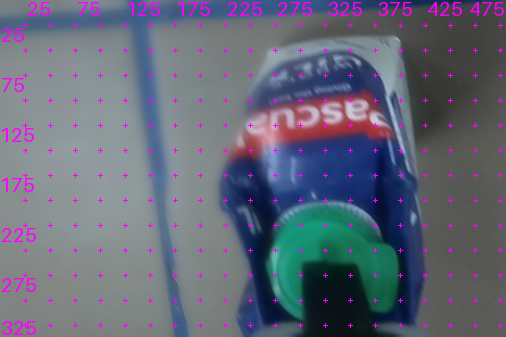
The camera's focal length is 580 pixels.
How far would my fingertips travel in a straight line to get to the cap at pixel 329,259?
Roughly 1.6 centimetres
